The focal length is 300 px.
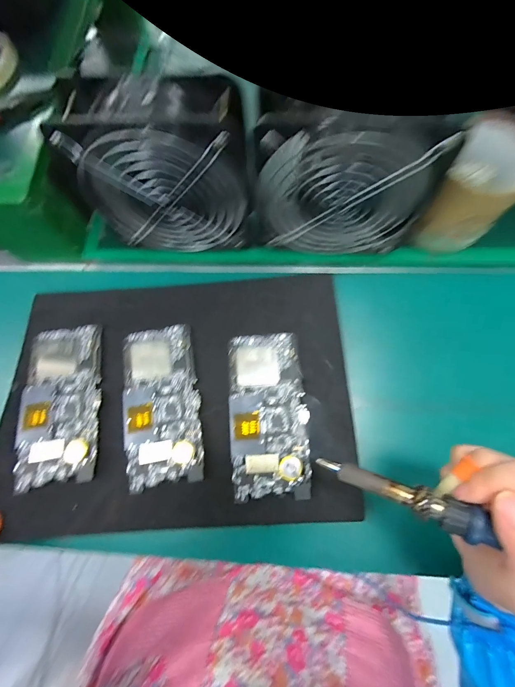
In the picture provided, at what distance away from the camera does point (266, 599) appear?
1.076 ft

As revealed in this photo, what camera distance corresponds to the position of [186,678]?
271mm

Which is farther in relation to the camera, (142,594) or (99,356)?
(142,594)

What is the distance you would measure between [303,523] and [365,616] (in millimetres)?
165

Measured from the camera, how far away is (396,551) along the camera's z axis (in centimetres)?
26.5

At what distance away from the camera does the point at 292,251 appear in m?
0.332

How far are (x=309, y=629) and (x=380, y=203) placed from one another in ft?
1.385

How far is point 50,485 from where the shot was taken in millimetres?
270

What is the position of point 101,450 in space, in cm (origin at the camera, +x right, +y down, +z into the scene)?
(-14.8, 10.2, 28.0)

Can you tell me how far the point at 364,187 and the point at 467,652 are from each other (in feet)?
1.175

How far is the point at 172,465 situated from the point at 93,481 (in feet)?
0.239

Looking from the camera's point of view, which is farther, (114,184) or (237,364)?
(237,364)

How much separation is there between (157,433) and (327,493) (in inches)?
6.72

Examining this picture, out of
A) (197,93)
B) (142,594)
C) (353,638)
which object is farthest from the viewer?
(142,594)

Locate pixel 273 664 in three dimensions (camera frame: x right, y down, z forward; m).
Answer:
(0.014, 0.291, 0.268)

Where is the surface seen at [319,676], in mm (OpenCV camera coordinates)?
(57, 307, 273)

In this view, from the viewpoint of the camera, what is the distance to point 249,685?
253mm

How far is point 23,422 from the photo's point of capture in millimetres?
285

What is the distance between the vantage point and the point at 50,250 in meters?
0.336

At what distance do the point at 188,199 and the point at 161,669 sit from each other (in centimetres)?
45.4

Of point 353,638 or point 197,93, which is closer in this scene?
point 197,93

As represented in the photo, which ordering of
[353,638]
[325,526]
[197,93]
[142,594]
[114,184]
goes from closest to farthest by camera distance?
[197,93] < [114,184] < [325,526] < [353,638] < [142,594]

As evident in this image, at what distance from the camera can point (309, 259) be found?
1.107 feet
